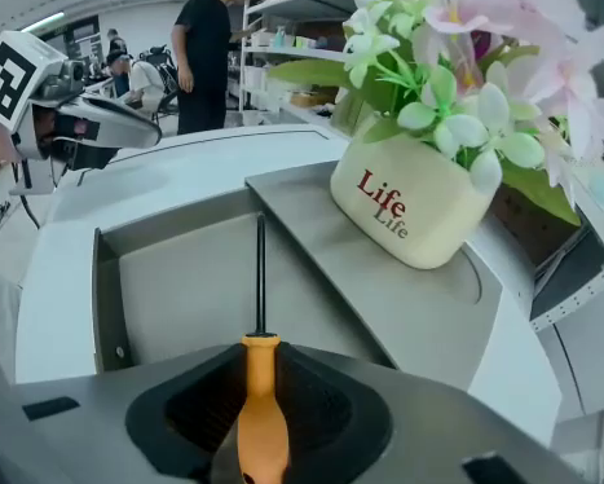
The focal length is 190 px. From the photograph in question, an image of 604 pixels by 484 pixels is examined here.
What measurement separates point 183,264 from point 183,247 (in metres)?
0.019

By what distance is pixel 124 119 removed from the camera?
0.393 feet

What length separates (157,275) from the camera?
0.134m

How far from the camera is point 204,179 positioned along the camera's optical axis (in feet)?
0.794

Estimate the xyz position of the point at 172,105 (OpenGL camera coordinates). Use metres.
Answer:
(-1.330, 1.533, -1.591)

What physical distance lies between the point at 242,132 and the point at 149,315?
38.7cm

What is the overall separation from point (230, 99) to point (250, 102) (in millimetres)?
1111

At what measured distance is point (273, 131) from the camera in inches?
15.91

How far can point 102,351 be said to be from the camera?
0.063m

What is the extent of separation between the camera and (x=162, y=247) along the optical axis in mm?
151

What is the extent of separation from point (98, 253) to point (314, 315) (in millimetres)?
175

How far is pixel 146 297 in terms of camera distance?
0.394ft

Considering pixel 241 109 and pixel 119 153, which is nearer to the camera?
pixel 119 153

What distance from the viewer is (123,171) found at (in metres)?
0.218

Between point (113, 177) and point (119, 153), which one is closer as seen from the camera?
point (113, 177)

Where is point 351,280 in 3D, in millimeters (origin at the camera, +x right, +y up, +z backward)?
(32, -24, -126)

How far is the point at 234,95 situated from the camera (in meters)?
3.282

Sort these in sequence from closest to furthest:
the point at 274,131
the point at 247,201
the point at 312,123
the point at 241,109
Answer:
the point at 247,201 → the point at 274,131 → the point at 312,123 → the point at 241,109

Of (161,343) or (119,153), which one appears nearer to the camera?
(161,343)

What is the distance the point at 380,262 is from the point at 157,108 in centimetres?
239.4

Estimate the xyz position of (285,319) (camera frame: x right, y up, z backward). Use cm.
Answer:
(-1.2, -5.8, -14.2)

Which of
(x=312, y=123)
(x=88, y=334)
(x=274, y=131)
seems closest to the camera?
(x=88, y=334)

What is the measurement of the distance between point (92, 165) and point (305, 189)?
252mm
